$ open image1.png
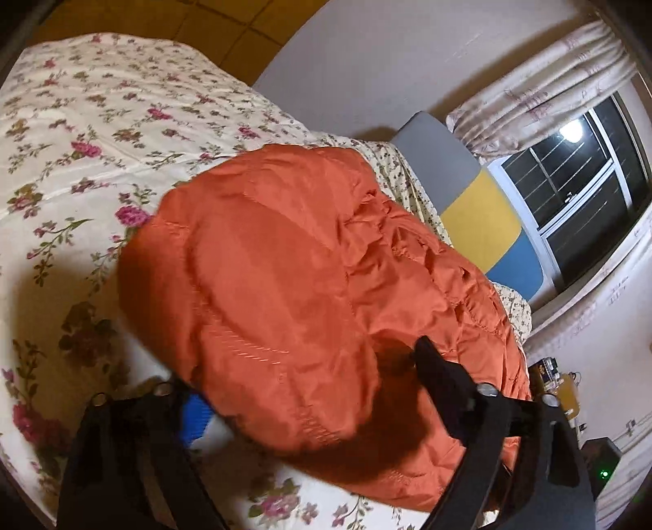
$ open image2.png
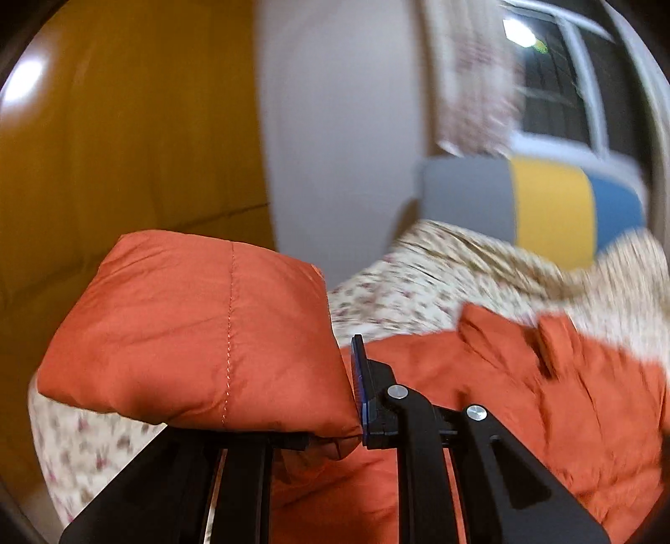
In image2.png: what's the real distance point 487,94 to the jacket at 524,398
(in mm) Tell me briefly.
1135 millimetres or so.
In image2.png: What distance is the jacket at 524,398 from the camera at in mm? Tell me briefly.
Approximately 207 millimetres.
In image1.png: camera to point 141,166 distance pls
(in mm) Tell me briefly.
Somewhere near 135 millimetres.
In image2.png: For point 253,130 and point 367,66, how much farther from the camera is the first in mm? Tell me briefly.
by 330 millimetres
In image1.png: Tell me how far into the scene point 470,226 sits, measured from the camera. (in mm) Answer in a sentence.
That's 995 millimetres.
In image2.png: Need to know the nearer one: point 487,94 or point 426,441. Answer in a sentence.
Point 426,441 is closer to the camera.
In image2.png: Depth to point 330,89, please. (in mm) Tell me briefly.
Close to 1156 millimetres.
